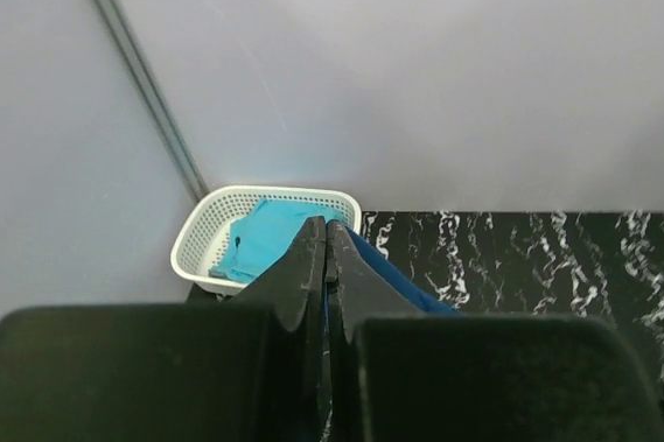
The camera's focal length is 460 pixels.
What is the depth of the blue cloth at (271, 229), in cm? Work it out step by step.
Actual span ~ 24.3 cm
Opposite edges: (209, 273), (310, 203)
Span in pixels = sqrt((310 - 209)**2 + (273 - 203)**2) = 123 px
Depth = focal length * actual span / span in pixels = 460 * 24.3 / 123 = 90.9 cm
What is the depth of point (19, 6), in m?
0.589
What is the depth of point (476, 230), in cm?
90.9
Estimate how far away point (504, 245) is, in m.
0.874
